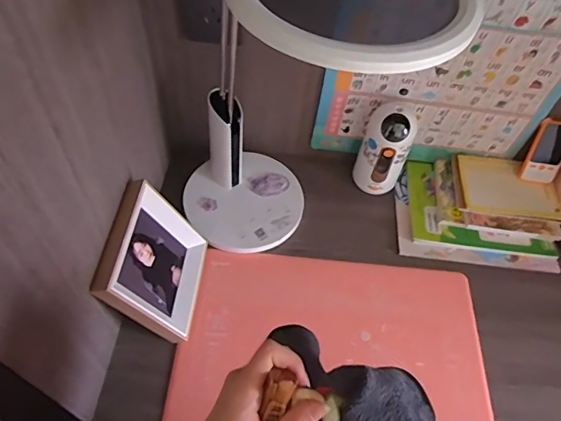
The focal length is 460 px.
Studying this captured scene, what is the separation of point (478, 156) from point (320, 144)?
30.0cm

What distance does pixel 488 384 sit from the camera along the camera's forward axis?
0.677 meters

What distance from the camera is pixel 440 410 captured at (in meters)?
0.650

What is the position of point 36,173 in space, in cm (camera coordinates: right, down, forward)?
(-21.4, -3.3, 39.8)

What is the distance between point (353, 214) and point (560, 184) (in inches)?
14.53

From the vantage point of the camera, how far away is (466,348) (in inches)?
27.41

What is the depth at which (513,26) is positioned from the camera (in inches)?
25.53

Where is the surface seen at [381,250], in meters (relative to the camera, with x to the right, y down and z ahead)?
(0.177, 0.069, 0.797)

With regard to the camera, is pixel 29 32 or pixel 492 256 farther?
pixel 492 256

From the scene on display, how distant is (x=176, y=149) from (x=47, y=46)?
0.433 m

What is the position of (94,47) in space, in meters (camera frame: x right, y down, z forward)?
(-0.201, -0.176, 0.490)

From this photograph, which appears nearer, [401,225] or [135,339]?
[135,339]

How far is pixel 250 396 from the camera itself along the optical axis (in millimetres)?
300

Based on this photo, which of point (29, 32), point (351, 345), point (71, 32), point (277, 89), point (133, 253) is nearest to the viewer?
point (29, 32)

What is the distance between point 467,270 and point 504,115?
0.271 meters

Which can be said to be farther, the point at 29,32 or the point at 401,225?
the point at 401,225

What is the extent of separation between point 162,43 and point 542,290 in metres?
0.732

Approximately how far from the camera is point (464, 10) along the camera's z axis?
1.209ft

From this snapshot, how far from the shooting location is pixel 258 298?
2.396ft

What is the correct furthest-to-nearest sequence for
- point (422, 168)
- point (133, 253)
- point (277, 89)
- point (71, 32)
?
point (422, 168) → point (277, 89) → point (133, 253) → point (71, 32)

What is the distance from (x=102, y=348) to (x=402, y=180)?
0.597 metres

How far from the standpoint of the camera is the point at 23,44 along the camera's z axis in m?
0.368

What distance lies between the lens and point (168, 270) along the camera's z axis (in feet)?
2.243
